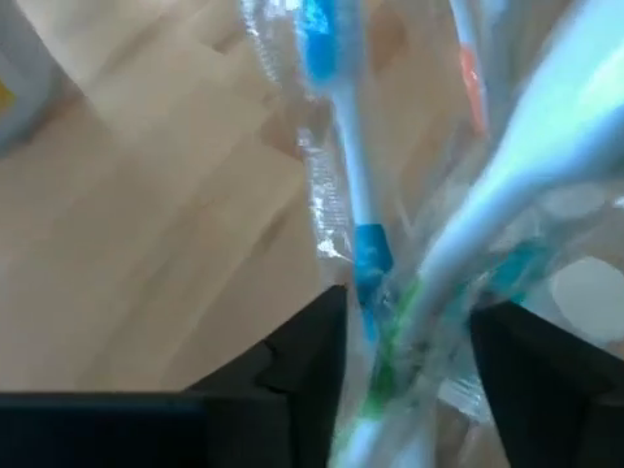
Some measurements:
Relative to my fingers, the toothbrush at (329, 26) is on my left.
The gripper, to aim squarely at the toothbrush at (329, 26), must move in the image up.
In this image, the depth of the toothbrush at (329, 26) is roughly 7.6 cm.
